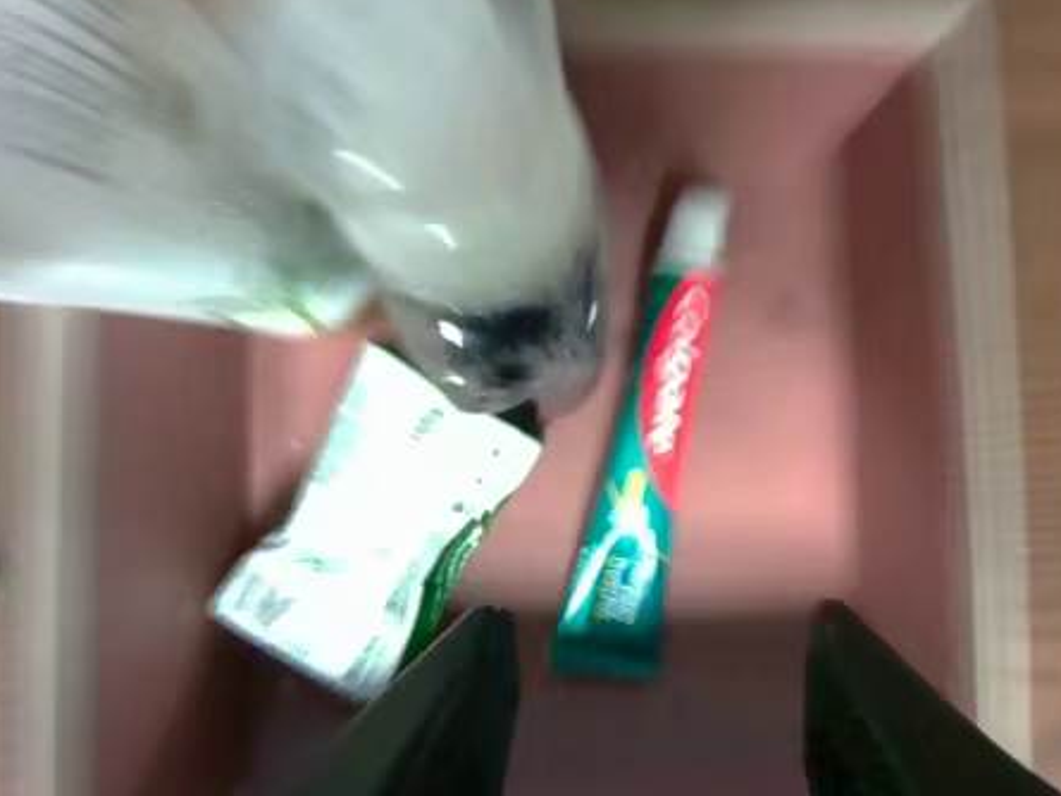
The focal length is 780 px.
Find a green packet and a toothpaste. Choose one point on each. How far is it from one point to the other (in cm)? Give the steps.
Green packet: at (334, 594), depth ≈ 20.3 cm
Toothpaste: at (616, 601), depth ≈ 22.8 cm
Gap across the image ≈ 7.4 cm
Depth gap = 22.8 - 20.3 = 2.5 cm
Distance = sqrt(gap across the image^2 + depth gap^2) = sqrt(7.4^2 + 2.5^2) = 7.8 cm
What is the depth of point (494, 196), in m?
0.114
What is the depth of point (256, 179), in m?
0.142
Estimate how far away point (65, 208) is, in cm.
10.2
